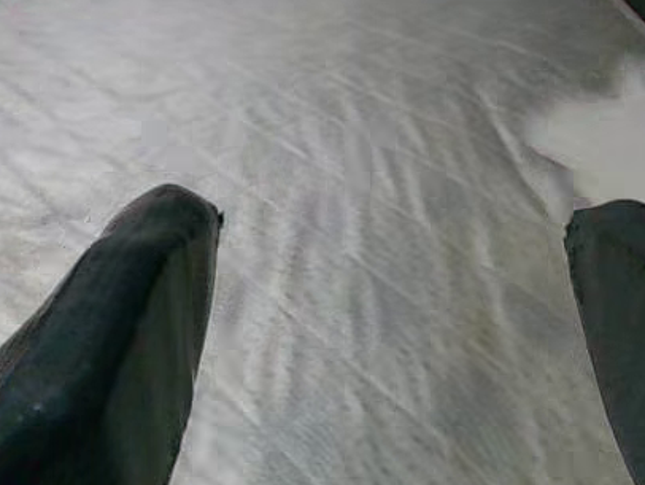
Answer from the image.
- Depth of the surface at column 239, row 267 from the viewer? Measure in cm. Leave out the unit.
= 67.3
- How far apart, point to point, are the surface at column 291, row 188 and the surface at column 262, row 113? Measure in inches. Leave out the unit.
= 7.3
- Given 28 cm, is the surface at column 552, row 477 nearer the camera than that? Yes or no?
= No
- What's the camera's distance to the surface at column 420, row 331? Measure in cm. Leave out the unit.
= 60.1
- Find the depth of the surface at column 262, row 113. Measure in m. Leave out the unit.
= 0.911
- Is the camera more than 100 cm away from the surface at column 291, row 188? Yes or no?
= No
